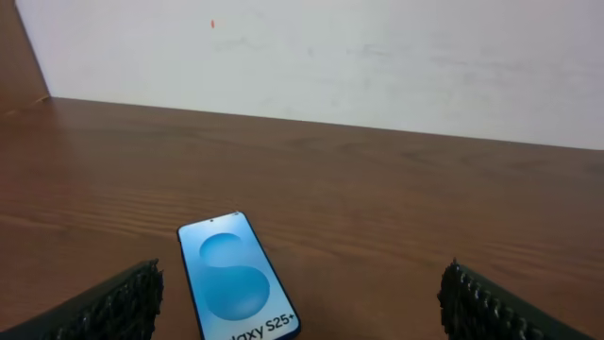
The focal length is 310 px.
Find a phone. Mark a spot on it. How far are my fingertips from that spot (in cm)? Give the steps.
Where the fingertips would meet: pixel (300, 279), depth ~ 9.5 cm
Phone: pixel (243, 307), depth ~ 25.3 cm
Ahead = object depth - fingertip depth = 25.3 - 9.5 = 15.8 cm
Right of the fingertips ~ -4.9 cm
Down from the fingertips ~ 8.0 cm
Straight-line distance = sqrt(ahead**2 + right**2 + down**2) = sqrt(15.8**2 + (-4.9)**2 + 8.0**2) = 18.4 cm
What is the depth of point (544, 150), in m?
0.588
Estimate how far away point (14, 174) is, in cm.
39.9
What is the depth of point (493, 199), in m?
0.431
